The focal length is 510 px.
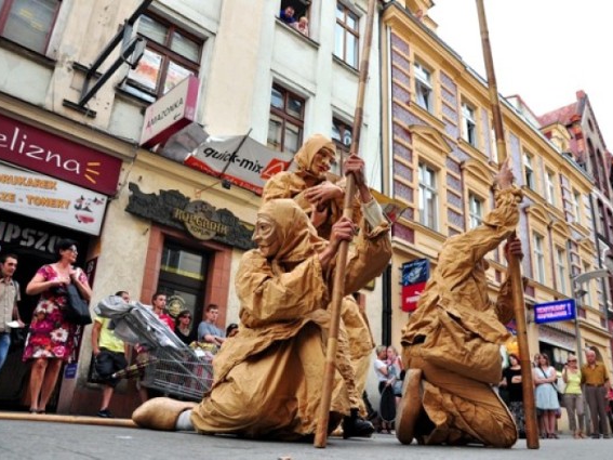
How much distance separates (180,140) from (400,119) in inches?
287

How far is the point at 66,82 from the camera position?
7.40m

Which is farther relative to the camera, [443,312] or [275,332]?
[443,312]

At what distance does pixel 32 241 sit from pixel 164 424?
15.5ft

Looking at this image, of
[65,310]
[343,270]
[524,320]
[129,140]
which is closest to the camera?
[343,270]

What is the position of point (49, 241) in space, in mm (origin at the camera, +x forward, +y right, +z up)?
(7080, -3498, -162)

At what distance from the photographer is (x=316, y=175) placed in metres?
3.73

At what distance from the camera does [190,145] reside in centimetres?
794

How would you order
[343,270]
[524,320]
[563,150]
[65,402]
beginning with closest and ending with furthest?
1. [343,270]
2. [524,320]
3. [65,402]
4. [563,150]

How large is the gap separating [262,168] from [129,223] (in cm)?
219

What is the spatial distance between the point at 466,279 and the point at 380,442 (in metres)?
1.37

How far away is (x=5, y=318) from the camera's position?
5085 mm

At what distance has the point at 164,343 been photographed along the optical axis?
214 inches

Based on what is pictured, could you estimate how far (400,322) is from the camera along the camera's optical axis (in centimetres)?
1143

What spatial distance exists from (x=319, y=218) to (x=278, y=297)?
1087 mm

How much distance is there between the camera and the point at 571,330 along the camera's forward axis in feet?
60.8

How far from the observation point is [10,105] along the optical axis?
6786 millimetres

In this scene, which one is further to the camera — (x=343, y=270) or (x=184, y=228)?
(x=184, y=228)

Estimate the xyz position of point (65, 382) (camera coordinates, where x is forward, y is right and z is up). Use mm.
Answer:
(6538, -3029, -1917)

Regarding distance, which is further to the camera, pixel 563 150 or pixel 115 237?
pixel 563 150

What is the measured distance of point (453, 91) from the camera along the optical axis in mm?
16238

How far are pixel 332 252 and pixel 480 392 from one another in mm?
1730

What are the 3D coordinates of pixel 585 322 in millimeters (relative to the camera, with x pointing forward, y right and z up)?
(19320, 10696, -3524)
